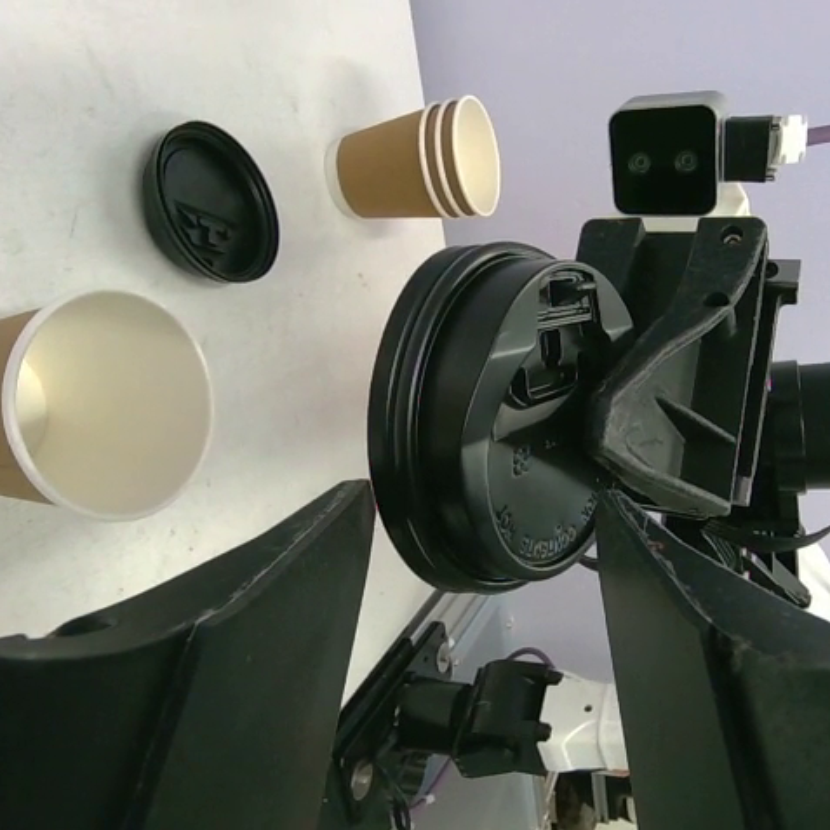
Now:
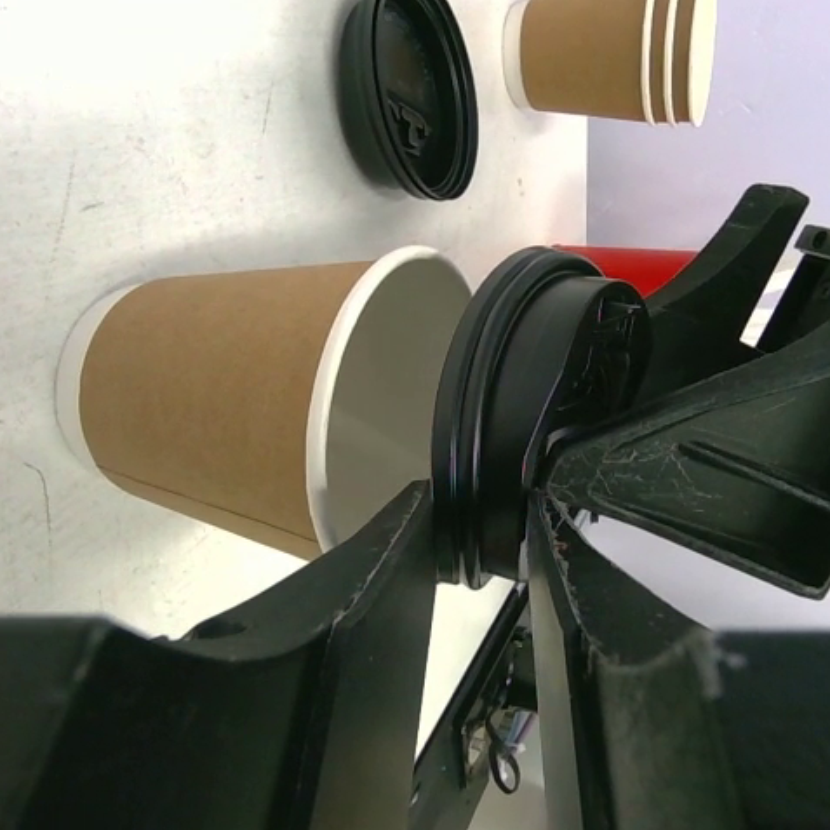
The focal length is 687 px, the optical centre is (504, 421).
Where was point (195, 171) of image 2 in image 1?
[7, 263]
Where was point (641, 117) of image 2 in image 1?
[437, 214]
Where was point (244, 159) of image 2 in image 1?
[53, 255]
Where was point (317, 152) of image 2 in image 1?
[125, 251]
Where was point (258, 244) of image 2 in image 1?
hidden
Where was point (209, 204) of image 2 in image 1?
[20, 286]
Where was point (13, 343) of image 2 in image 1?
out of view
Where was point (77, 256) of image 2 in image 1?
out of view
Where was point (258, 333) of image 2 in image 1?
out of view
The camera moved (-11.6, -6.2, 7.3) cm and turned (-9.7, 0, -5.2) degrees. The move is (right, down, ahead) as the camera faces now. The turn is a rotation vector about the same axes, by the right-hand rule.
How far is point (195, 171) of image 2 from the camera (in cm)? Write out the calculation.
Same point in image 1: (7, 263)
Lens distortion: too large to triangulate
Depth by eye ≈ 21.0 cm
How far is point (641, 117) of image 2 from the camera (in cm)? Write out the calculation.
Same point in image 1: (437, 214)
Lens distortion: small
With the camera's turn undone = (437, 214) rotated by (9.7, 0, 5.2) degrees = (458, 73)
Shift in x = 458 - 641 = -183 px
Pixels from centre = 458 - 504 = -46 px
Depth = (focal length × move right - pixels from centre × move ahead) / shift = (687 × (-11.6) - (-46) × 7.3) / (-183) = (-7969.2 - (-335.8)) / (-183) = -7633.4 / (-183) = 41.7 cm
